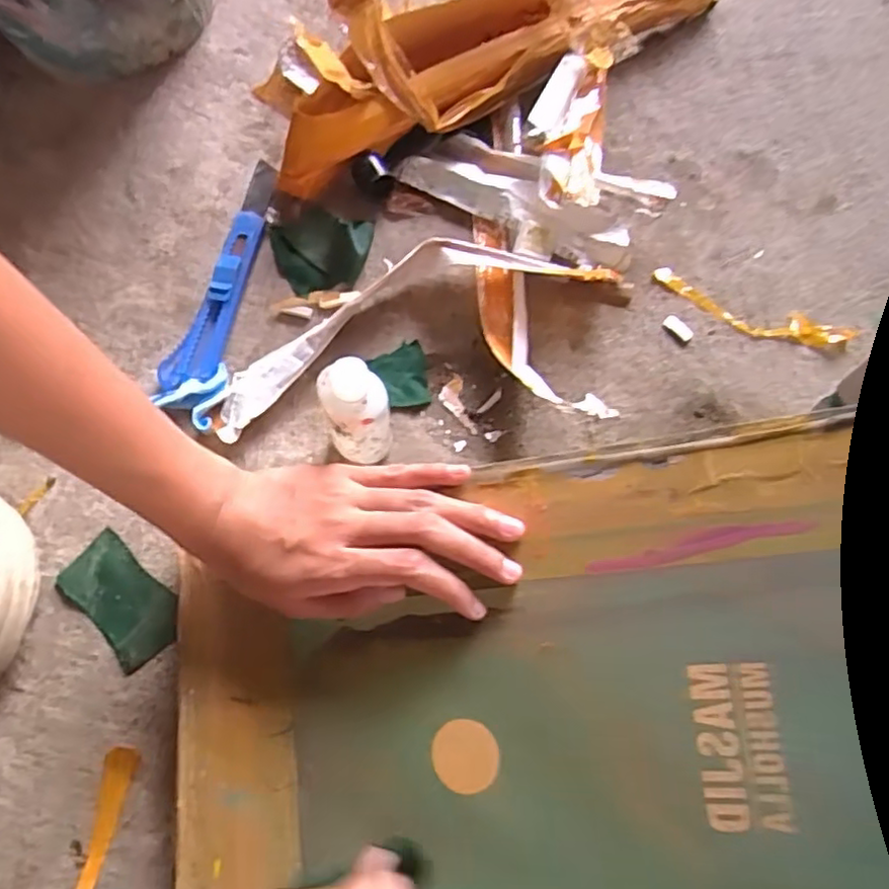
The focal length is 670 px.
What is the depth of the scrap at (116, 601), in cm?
38.5
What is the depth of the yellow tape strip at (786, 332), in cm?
45.1
